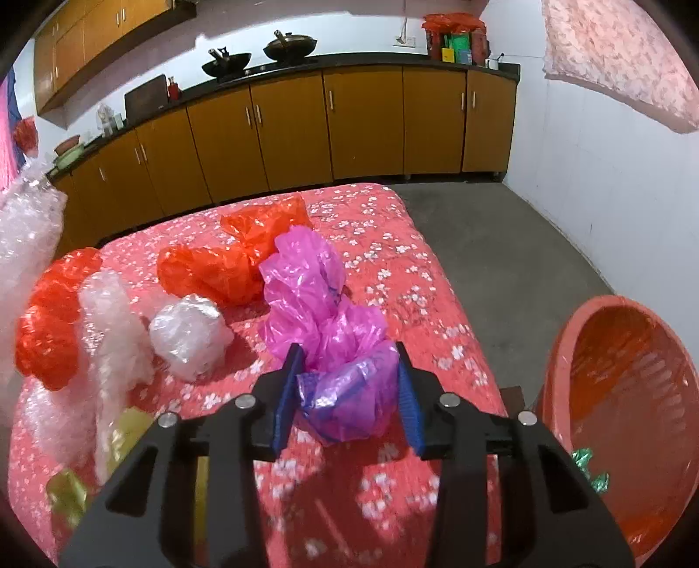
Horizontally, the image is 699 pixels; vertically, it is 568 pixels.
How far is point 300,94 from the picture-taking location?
3.583ft

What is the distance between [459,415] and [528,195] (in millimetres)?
1749

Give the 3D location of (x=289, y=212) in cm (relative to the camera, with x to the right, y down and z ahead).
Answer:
(-4.2, -5.3, 18.5)

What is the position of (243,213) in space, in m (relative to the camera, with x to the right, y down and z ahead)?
(-0.087, -0.060, 0.206)

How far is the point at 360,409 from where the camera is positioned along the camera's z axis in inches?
3.75

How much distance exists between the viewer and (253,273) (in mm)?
191

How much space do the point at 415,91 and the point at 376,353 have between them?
4.923ft

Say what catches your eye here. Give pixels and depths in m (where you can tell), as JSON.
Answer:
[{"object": "orange basin", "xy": [633, 393]}, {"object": "pink-purple plastic bag", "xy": [314, 288], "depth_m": 0.129}, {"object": "table", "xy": [393, 271], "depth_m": 0.223}, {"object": "clear plastic ball", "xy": [187, 337]}]

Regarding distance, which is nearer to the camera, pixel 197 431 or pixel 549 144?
pixel 197 431

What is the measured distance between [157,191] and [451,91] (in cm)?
183.6

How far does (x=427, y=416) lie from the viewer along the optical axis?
72 mm

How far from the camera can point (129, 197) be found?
1.266 m

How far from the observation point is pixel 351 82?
1072mm

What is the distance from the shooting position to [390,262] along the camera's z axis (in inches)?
9.11

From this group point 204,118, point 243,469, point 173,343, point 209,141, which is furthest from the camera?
point 209,141

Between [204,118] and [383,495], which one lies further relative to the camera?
[204,118]

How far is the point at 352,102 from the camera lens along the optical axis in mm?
1153

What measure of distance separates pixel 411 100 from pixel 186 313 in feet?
4.886
